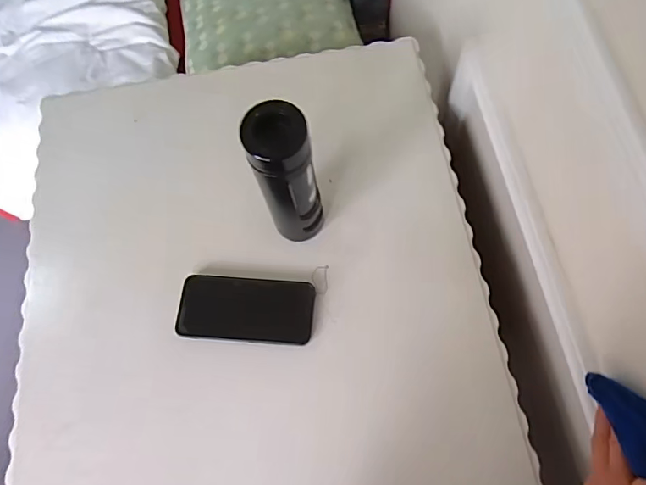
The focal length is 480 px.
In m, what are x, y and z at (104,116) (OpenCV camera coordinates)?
(-0.329, -0.190, 0.732)

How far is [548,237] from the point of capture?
52.1 centimetres

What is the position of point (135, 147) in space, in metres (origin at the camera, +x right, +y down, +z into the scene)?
(-0.280, -0.143, 0.726)

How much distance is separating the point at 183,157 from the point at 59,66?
640 millimetres

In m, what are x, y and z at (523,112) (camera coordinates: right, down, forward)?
(0.241, -0.156, 0.561)

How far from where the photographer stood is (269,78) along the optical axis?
0.718m

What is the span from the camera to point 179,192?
70.9 centimetres

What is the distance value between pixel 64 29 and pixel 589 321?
1.234 metres

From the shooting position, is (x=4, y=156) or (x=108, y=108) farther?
(x=4, y=156)

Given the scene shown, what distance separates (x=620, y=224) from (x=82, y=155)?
70.6 centimetres

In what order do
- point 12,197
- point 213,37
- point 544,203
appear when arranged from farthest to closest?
point 12,197 → point 213,37 → point 544,203

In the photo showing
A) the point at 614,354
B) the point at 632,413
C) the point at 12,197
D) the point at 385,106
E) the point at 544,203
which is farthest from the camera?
the point at 12,197

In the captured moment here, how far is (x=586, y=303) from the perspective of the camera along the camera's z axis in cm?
48.3

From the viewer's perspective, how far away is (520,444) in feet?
1.730

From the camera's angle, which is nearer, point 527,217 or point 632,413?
point 632,413

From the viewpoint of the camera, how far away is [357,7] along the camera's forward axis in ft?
3.571

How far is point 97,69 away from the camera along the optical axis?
3.441 feet

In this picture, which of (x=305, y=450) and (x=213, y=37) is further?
(x=213, y=37)

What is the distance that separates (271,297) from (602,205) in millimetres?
388

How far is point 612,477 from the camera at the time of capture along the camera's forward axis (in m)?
0.386

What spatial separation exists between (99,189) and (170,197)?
0.103m

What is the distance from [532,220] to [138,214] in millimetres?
531

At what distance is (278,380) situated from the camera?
1.881 feet
